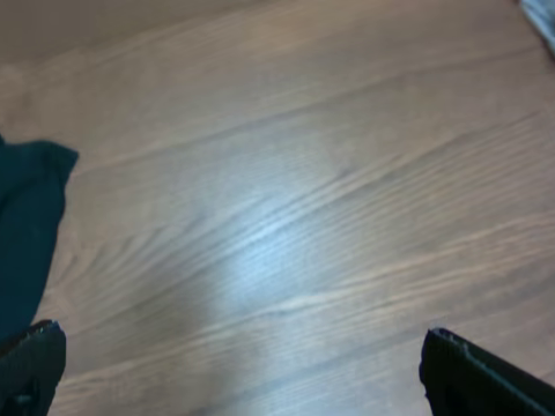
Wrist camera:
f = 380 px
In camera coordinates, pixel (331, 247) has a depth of 43 centimeters.
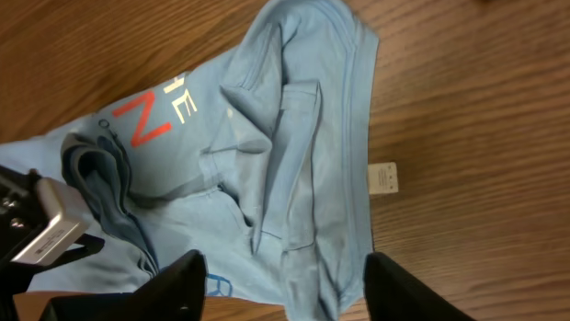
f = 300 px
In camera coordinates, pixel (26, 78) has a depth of 34 centimeters.
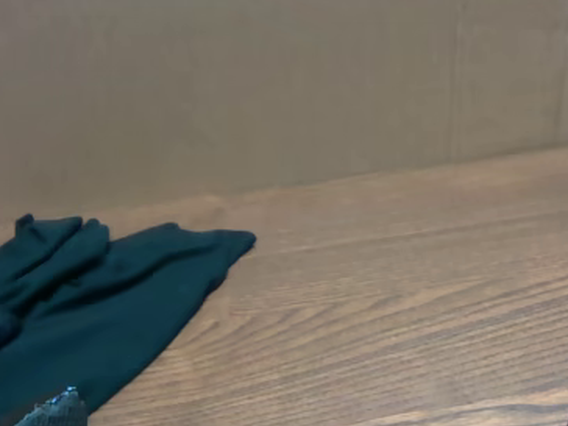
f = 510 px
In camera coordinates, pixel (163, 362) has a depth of 37 centimeters.
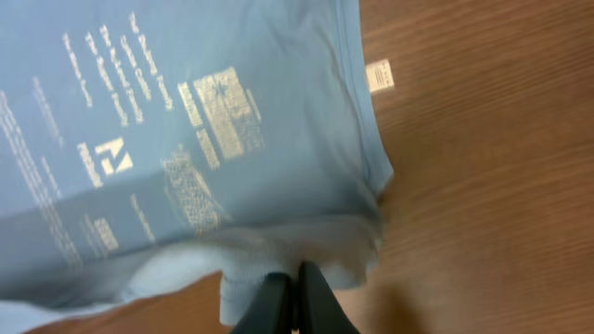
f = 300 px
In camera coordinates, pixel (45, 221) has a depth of 39 centimeters.
